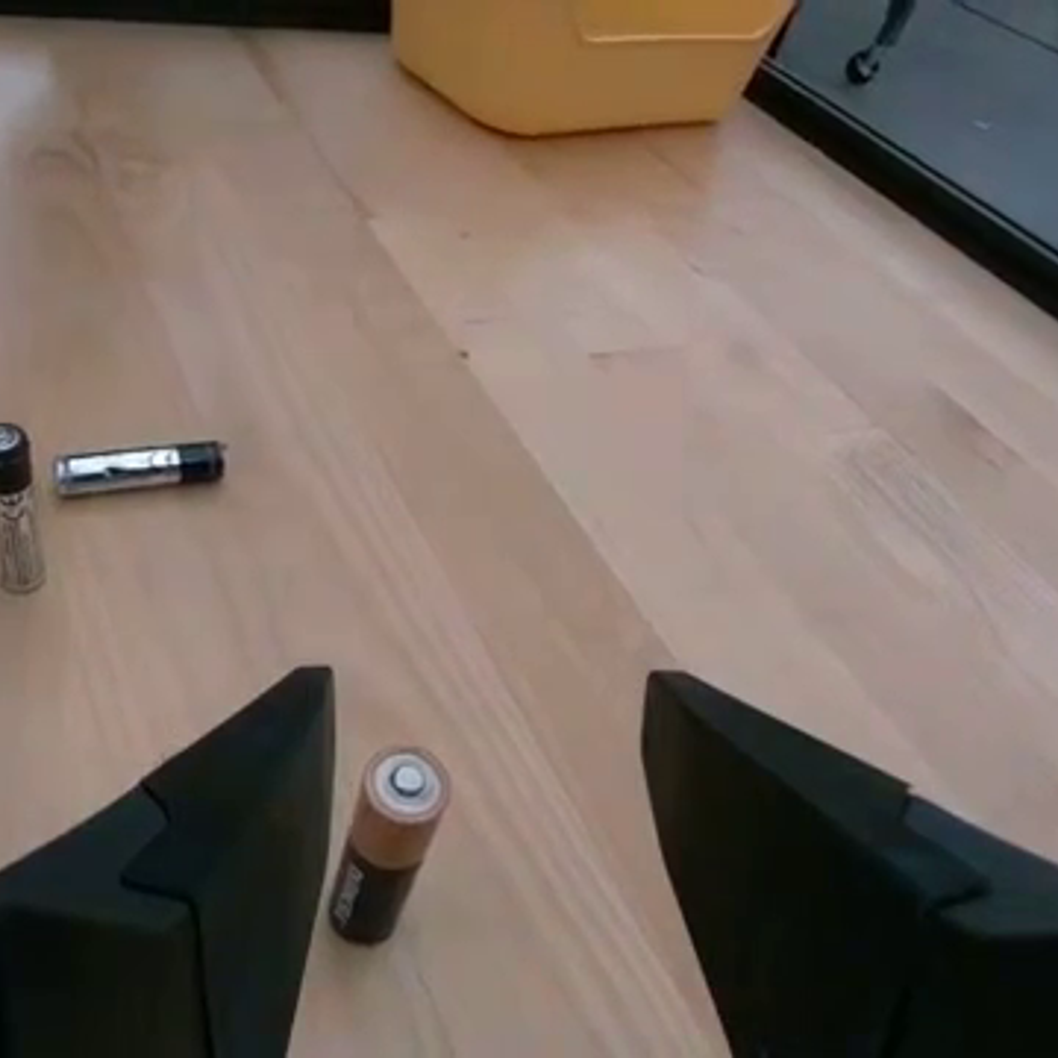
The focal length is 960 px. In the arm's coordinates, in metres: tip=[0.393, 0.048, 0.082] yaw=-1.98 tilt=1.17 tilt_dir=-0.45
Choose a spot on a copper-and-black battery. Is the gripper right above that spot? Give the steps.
Copper-and-black battery: pixel (404, 783)
Where the gripper would land: (406, 1003)
Error right in the image ≈ -0.006 m
Error up in the image ≈ 0.015 m
Image right, in the arm's axes = (cos(yaw), sin(yaw)) = (cos(-1.98), sin(-1.98)) = (-0.398, -0.917)
Image up, in the arm's axes = (-sin(yaw), cos(yaw)) = (0.917, -0.398)
Move = error right × image right + error up × image up = -0.006 × (-0.398, -0.917) + 0.015 × (0.917, -0.398) = (0.016, 0.000) m
Target = tip + move = (0.393, 0.048) + (0.016, 0.000) = (0.409, 0.048) m
Distance to move = √(0.016² + 0.000²) = 0.016 m
Lined up (within 0.02 m)? 0.016 < 0.02, so yes
